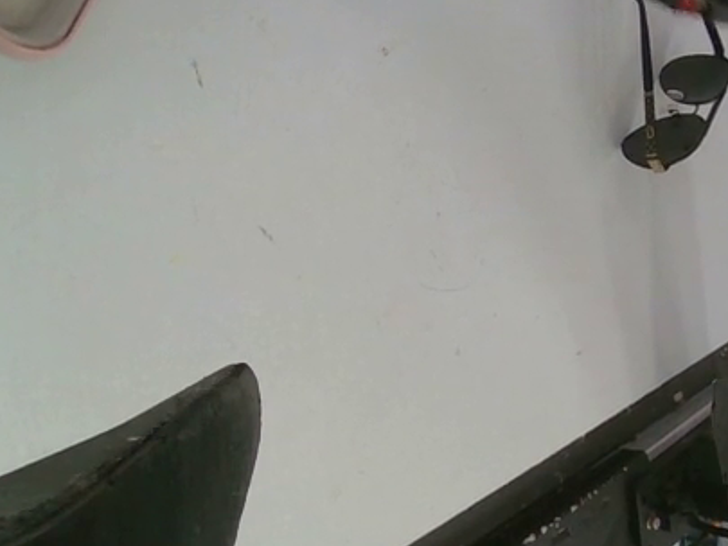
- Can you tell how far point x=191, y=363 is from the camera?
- 321 millimetres
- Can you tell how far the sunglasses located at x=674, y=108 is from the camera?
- 553 millimetres
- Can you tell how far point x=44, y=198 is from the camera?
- 286 millimetres
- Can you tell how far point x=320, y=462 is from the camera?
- 361 millimetres
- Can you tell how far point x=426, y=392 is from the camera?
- 407 millimetres
